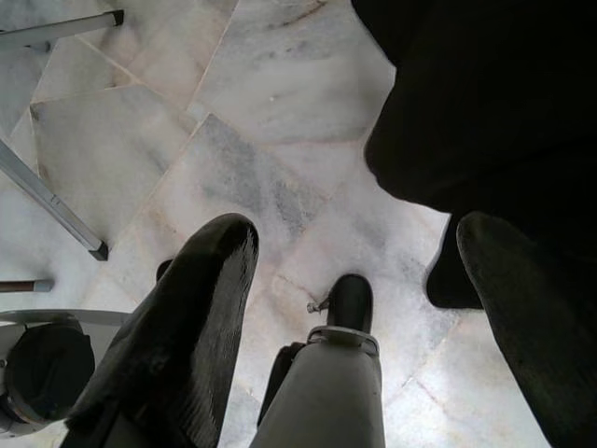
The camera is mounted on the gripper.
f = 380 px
> Judging by depth only, is the surface at 309,67 nearer to the viewer than the surface at 568,412?
Nope.
> distance camera the surface at 201,273
6.7 cm.
> In three-dimensional space, how far apart are the surface at 217,238 and the surface at 201,273?
1.3 cm.
